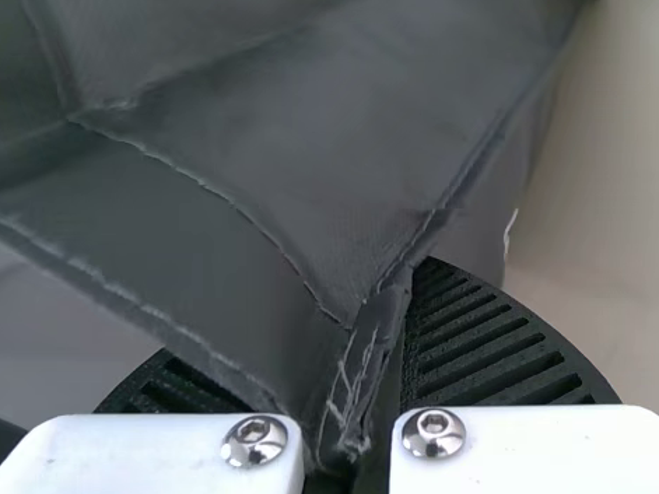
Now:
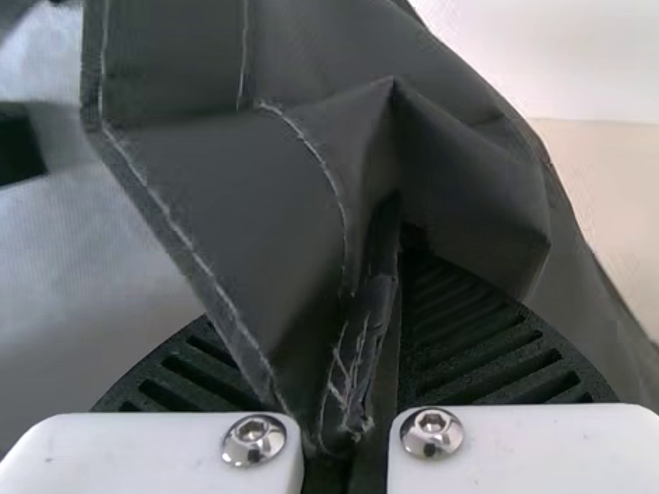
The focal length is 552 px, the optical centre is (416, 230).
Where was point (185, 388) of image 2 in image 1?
on the gripper
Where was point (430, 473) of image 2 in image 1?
moved
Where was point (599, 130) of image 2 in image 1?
out of view
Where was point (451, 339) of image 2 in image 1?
on the gripper
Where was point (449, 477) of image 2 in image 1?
moved
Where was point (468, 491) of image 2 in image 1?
moved
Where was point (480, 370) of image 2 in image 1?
on the gripper
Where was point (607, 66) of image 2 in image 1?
out of view
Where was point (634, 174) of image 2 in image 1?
out of view
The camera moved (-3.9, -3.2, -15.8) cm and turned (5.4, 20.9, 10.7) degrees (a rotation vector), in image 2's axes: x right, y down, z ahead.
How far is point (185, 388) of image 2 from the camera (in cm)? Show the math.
Match in image 1: it moves with the camera, so can't triangulate
Depth by eye: about 8.0 cm
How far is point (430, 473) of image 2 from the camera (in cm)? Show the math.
Match in image 1: it moved, so can't triangulate
Depth by eye: about 6.2 cm
